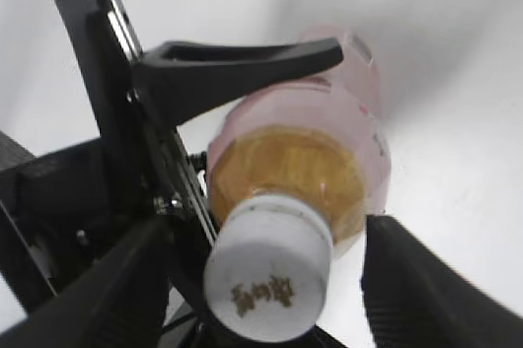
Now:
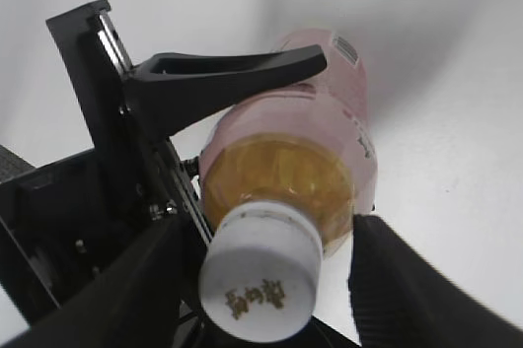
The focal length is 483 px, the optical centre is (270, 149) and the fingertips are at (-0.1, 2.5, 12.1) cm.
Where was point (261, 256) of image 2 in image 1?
[270, 251]
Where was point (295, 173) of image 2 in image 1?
[307, 168]
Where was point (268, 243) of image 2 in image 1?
[278, 239]
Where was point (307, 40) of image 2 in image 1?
[321, 37]
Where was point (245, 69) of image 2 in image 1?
[258, 59]
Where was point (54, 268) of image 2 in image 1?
[54, 258]
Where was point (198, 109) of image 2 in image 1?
[209, 98]
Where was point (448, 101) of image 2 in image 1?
[462, 106]
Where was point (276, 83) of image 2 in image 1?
[290, 75]
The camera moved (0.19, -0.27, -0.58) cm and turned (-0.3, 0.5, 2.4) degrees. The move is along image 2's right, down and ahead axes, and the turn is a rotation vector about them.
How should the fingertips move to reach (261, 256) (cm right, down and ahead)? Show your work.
Match in image 1: (270, 251)
Lens distortion: small
Corrected for the turn = (270, 251) rotated by (0.3, -0.5, -2.4) degrees = (270, 248)
Disparity in x = 270 - 261 = 9 px, too small to triangulate
Estimated depth: about 10.6 cm
Right of the camera = (x - centre x) * depth / focal length = (261 - 270) * 10.6 / 483 = -0.2 cm
Down from the camera = (y - centre y) * depth / focal length = (256 - 149) * 10.6 / 483 = 2.3 cm
From the fingertips = (right, down, depth) - fingertips = (-0.2, 2.3, 10.6) - (-0.1, 2.5, 12.1) = (-0.1, -0.2, -1.5) cm
Would closing now pinch that exact spot? yes
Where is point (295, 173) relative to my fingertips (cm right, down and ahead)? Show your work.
Match in image 1: (307, 168)
Lens distortion: small, but the point shifts too little to triangulate reliably
Estimated depth: about 13.4 cm
Right of the camera = (x - centre x) * depth / focal length = (295 - 270) * 13.4 / 483 = 0.7 cm
Down from the camera = (y - centre y) * depth / focal length = (173 - 149) * 13.4 / 483 = 0.7 cm
From the fingertips = (right, down, depth) - fingertips = (0.7, 0.7, 13.4) - (-0.1, 2.5, 12.1) = (0.8, -1.8, 1.3) cm
Would closing now pinch that exact spot? no
